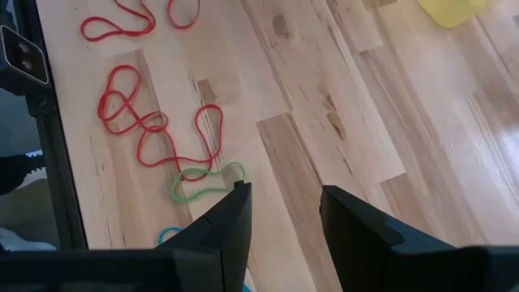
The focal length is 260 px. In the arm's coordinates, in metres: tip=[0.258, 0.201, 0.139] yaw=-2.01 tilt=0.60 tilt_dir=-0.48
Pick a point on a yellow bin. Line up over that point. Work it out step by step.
Yellow bin: pixel (443, 13)
Where the gripper would land: (272, 202)
Offset right in the picture ~ 0.200 m
Offset up in the picture ~ 0.216 m
Picture right, in the arm's axes = (cos(yaw), sin(yaw)) = (cos(-2.01), sin(-2.01)) = (-0.425, -0.905)
Picture up, in the arm's axes = (-sin(yaw), cos(yaw)) = (0.905, -0.425)
Move = offset right * picture right + offset up * picture up = 0.200 * (-0.425, -0.905) + 0.216 * (0.905, -0.425) = (0.110, -0.273) m
New position = tip + move = (0.258, 0.201) + (0.110, -0.273) = (0.368, -0.072) m
Distance to move = sqrt(0.110**2 + (-0.273)**2) = 0.294 m
Already lined up (within 0.02 m)? 0.294 >= 0.02, so no
